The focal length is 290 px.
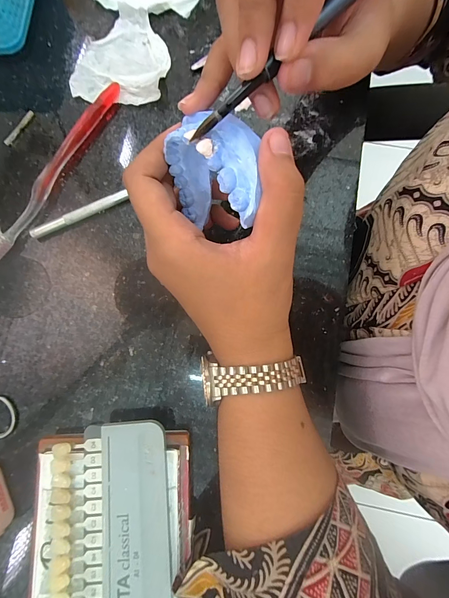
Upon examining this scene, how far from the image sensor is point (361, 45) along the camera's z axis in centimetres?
11.9

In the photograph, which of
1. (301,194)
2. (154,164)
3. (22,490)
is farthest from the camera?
(22,490)

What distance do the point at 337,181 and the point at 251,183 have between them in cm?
14.1

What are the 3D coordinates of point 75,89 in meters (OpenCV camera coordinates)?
(-0.129, -0.182, 0.243)

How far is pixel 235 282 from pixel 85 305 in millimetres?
134

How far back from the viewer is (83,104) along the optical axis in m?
0.242

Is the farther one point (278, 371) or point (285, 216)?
point (278, 371)

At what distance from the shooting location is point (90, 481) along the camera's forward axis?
0.577 feet

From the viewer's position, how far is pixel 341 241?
9.15 inches

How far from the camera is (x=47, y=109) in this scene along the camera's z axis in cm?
24.1

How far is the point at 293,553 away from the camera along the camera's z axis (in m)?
0.138

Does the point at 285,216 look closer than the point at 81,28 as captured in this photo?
Yes

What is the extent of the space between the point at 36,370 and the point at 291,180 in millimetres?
211

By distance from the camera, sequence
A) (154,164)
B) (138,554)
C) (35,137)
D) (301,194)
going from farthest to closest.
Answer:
1. (35,137)
2. (138,554)
3. (154,164)
4. (301,194)

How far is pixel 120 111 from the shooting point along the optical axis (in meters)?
0.243

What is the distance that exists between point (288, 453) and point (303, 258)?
13.7cm

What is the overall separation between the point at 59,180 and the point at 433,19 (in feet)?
0.982

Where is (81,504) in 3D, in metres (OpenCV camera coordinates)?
(-0.085, 0.121, 0.173)

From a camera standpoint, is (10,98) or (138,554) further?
(10,98)

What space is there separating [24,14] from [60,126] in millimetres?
114

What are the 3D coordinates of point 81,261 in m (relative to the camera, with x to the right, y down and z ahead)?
(-0.112, -0.030, 0.223)

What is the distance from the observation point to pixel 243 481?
0.151 metres

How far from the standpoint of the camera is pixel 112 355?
0.213 meters
